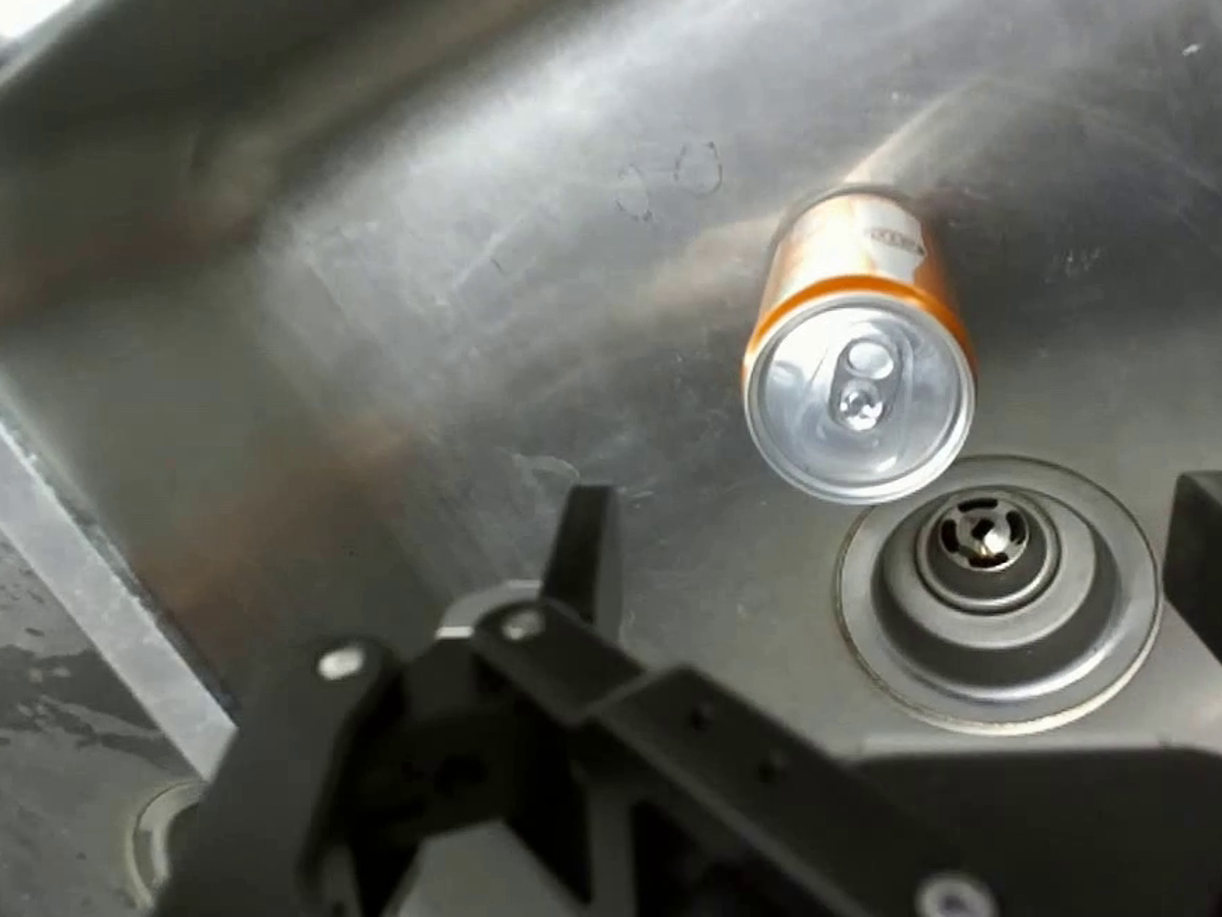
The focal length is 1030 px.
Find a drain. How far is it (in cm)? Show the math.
Position in the image: (984, 692)
Opposite edges: (868, 670), (1138, 528)
Size in the image = sqrt((1138 - 868)^2 + (670 - 528)^2) = 305 px
Actual size: about 10.4 cm
Distance from the camera = focal length * actual size / size in the image = 1030 * 10.4 / 305 = 35.1 cm
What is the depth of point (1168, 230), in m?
0.307
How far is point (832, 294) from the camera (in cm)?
22.6
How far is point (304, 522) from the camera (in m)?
0.308
